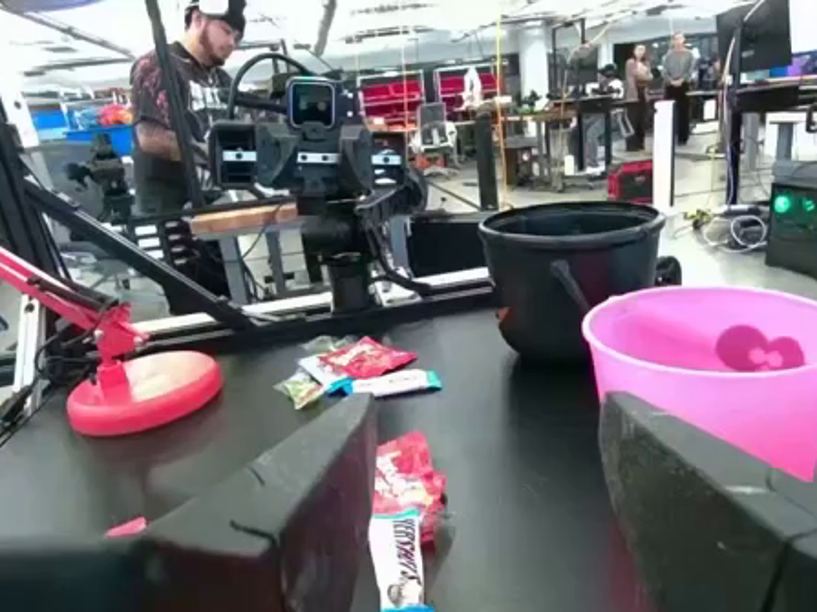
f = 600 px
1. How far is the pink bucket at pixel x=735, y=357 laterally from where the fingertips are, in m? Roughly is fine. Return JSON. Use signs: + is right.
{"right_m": 0.20}
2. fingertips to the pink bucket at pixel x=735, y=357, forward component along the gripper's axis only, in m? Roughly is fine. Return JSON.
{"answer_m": 0.28}
